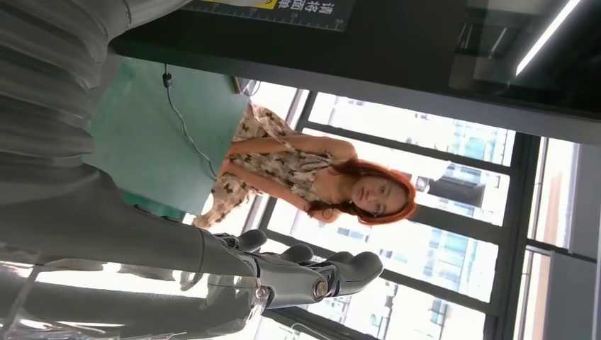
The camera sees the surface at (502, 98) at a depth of 0.236 m.
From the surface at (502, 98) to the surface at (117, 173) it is 0.490 m.
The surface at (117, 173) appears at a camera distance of 0.458 m.
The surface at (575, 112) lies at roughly 0.224 m from the camera.
